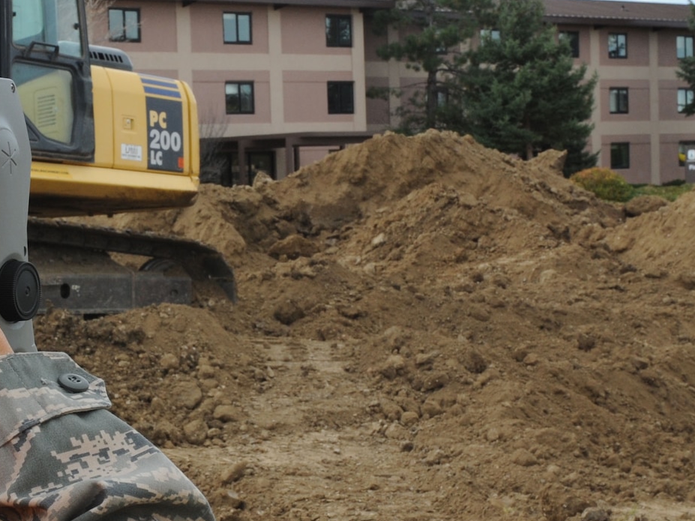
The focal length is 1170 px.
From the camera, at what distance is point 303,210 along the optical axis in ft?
55.0

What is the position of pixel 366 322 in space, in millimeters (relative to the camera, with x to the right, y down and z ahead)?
(168, 582, 10980)

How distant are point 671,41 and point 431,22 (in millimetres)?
13546

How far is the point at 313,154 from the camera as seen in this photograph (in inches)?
1586

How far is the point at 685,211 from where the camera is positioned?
16.6 meters

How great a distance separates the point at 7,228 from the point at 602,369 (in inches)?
330

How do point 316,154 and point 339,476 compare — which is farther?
point 316,154

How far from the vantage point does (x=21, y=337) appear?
1434 mm

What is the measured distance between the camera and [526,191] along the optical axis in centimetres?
1753

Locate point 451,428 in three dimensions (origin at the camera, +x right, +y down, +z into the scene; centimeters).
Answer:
(70, 115, 806)

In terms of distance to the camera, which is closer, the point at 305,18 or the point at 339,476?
the point at 339,476

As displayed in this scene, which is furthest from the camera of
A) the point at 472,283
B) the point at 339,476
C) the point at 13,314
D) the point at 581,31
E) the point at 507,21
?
the point at 581,31

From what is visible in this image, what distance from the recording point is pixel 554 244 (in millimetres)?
15557

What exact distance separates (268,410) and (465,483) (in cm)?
208

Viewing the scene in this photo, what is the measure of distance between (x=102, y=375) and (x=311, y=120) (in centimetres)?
3182

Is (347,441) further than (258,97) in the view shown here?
No

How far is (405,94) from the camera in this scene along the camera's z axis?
1642 inches

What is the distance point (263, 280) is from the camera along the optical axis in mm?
12221

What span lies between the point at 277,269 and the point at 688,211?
21.9 feet

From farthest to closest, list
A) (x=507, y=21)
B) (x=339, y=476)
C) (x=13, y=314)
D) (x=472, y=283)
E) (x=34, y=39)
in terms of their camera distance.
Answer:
(x=507, y=21)
(x=472, y=283)
(x=34, y=39)
(x=339, y=476)
(x=13, y=314)

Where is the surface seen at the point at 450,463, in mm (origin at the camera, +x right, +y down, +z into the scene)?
(648, 1284, 7448)

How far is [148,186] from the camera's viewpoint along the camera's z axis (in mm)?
9844

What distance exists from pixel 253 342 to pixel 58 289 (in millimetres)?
1762
